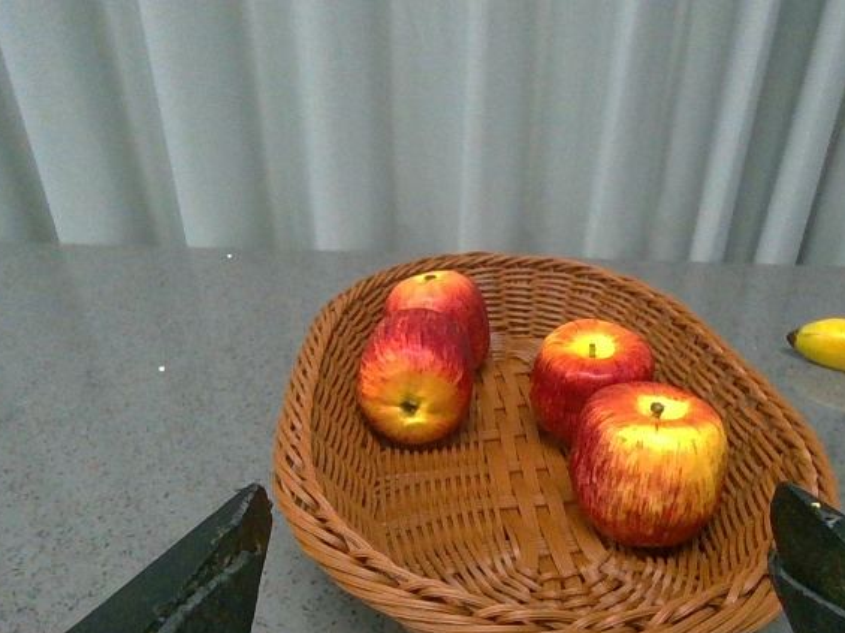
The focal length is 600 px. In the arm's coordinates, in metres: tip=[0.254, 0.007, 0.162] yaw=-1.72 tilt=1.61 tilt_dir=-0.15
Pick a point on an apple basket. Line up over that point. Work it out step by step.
Apple basket: at (426, 597)
Where the gripper would land: below the image
Error right in the image: about -0.016 m
Error up in the image: about 0.052 m
Image right, in the arm's axes = (cos(yaw), sin(yaw)) = (cos(-1.72), sin(-1.72)) = (-0.149, -0.989)
Image up, in the arm's axes = (-sin(yaw), cos(yaw)) = (0.989, -0.149)
Move = error right * image right + error up * image up = -0.016 * (-0.149, -0.989) + 0.052 * (0.989, -0.149) = (0.054, 0.008) m
Target = tip + move = (0.254, 0.007) + (0.054, 0.008) = (0.308, 0.015) m
Distance to move = sqrt(0.054^2 + 0.008^2) = 0.055 m
Lined up before moving (within 0.02 m)? 0.055 >= 0.02, so no
